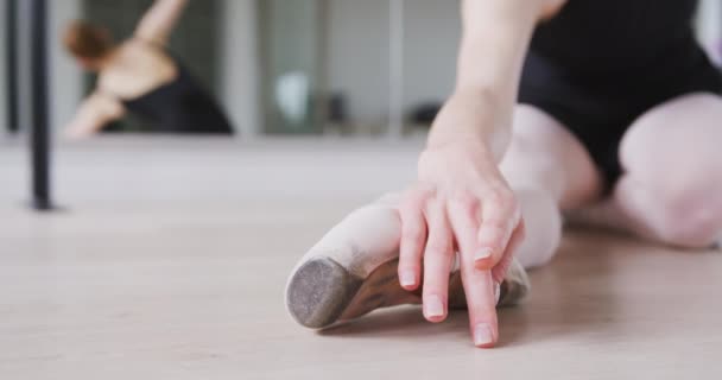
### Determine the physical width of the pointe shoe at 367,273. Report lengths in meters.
My estimate is 0.085 m.

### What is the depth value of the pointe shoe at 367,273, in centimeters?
Around 88.0 cm.

